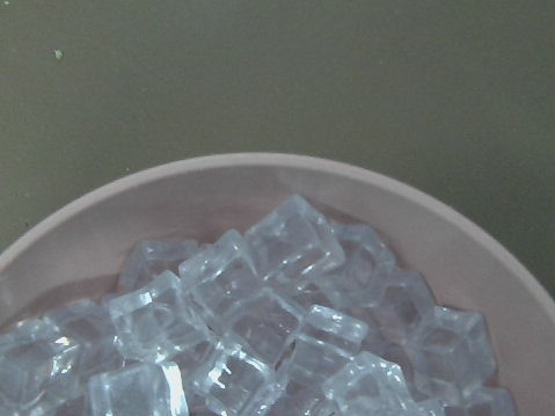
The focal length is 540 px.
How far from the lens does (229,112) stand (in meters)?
0.25

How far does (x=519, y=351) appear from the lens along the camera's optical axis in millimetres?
167

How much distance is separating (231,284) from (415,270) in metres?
0.06

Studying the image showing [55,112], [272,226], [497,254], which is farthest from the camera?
[55,112]

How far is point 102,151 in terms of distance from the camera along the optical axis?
246mm

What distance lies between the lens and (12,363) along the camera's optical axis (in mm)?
165

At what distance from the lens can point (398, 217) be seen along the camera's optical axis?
0.16 meters

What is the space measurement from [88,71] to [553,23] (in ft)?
0.71

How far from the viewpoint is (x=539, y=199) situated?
0.24 metres

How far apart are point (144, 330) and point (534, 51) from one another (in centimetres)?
21.2

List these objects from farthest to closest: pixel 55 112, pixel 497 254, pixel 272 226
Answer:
pixel 55 112
pixel 272 226
pixel 497 254

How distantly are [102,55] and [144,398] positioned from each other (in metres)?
0.16

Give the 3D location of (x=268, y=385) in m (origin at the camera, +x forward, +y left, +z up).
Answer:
(0.184, 0.003, -0.061)

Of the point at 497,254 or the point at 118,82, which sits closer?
the point at 497,254

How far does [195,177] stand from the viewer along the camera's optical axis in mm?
152

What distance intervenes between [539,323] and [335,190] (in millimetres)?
69

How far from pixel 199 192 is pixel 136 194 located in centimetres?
1.9

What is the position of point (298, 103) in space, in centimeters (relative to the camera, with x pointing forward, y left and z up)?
(24.8, -1.0, 4.8)

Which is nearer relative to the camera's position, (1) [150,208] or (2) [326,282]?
(1) [150,208]

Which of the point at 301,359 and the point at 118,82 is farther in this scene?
the point at 118,82

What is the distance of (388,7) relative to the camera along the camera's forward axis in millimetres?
252

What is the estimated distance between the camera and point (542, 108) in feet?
0.82

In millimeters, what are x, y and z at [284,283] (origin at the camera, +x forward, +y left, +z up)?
(181, -2, -25)
